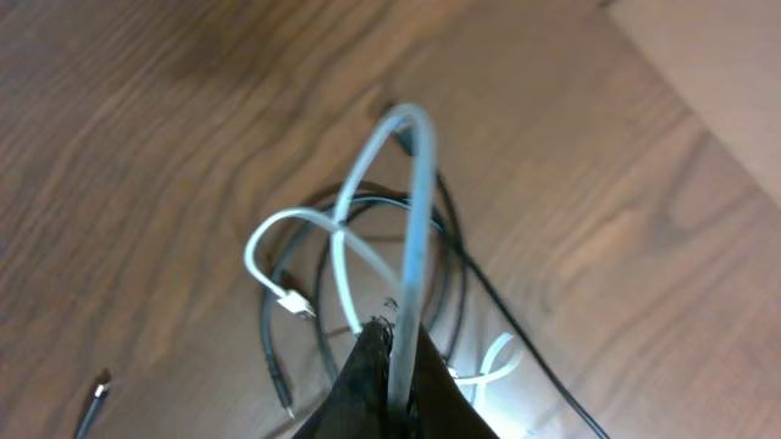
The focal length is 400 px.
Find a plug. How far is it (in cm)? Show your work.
Pixel: (294, 300)
Opposite edges: (285, 295), (313, 316)
Apparent span = √((313 − 285)² + (316 − 295)²) = 35 px
Real span ≈ 2.2 cm
Distance = focal length × real span ÷ apparent span = 400 × 2.2 ÷ 35 = 25.1 cm
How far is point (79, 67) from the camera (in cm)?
22.7
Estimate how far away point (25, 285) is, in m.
0.225
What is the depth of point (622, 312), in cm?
28.9
